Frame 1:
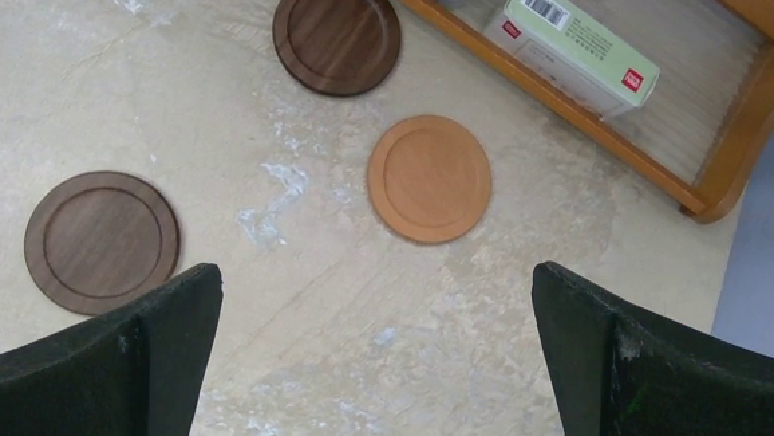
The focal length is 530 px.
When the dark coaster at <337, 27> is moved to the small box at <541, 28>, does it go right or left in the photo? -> right
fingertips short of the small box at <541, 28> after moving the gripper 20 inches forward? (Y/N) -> N
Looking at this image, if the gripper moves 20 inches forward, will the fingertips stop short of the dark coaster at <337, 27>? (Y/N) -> N
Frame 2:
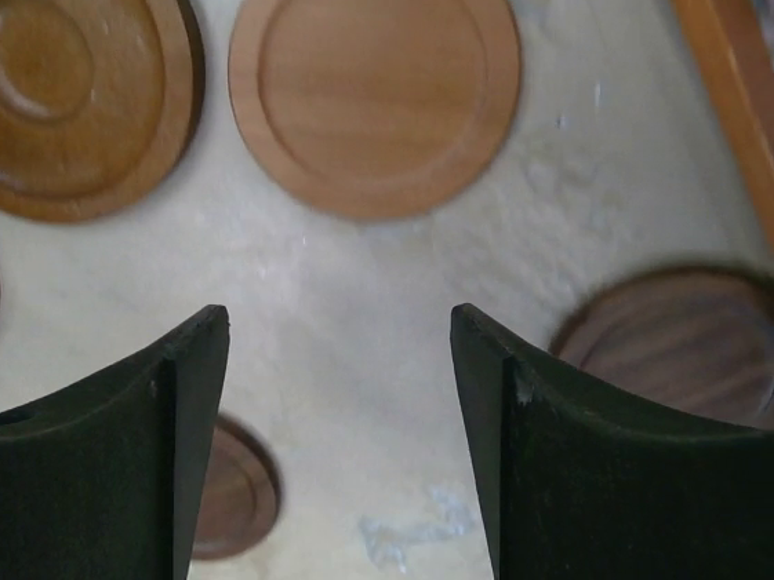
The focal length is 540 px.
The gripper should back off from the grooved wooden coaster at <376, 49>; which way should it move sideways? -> left
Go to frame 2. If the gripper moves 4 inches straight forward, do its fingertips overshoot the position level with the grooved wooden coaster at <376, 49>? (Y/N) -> Y
